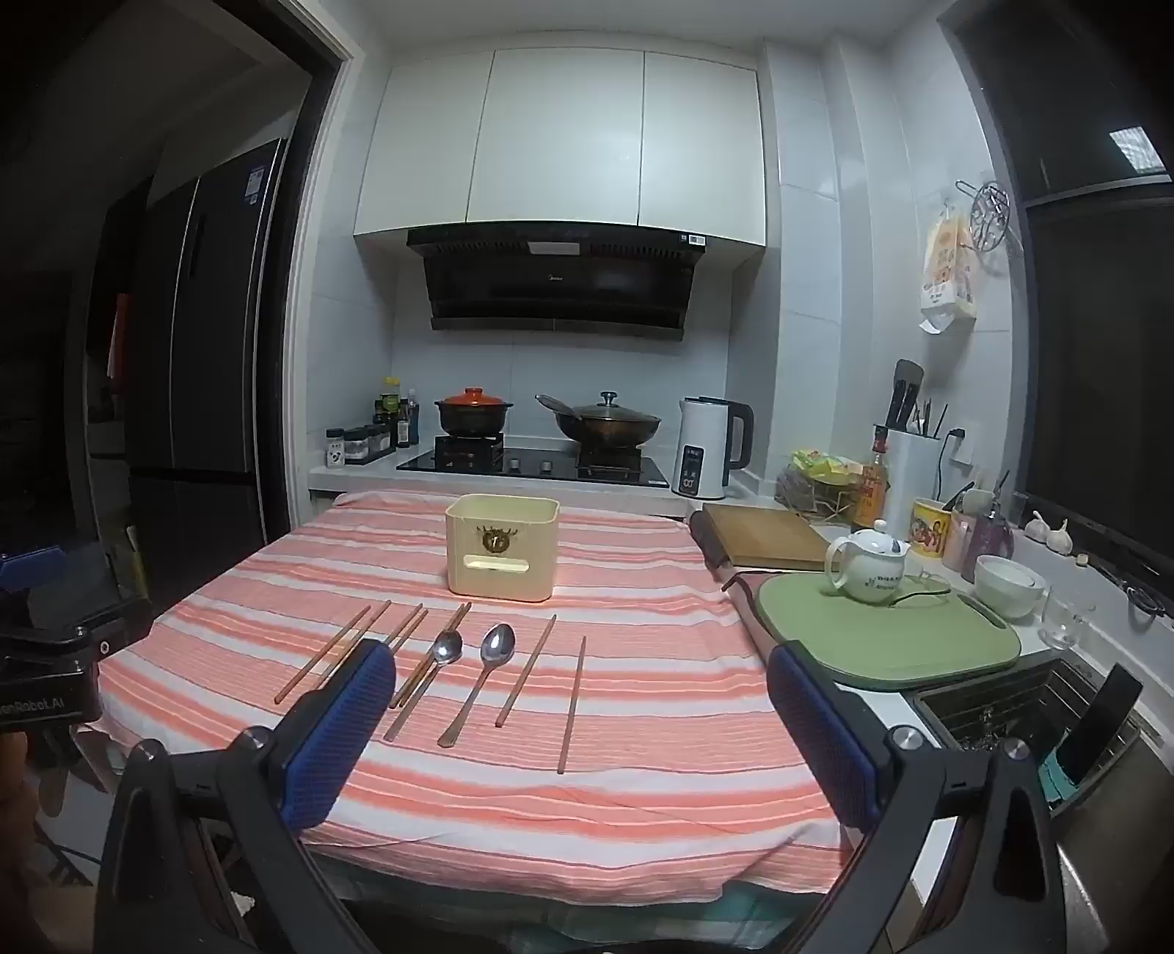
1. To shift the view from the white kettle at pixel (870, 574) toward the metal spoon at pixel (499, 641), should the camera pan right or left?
left
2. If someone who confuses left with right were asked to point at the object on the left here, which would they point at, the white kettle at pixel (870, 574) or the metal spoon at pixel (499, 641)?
the white kettle
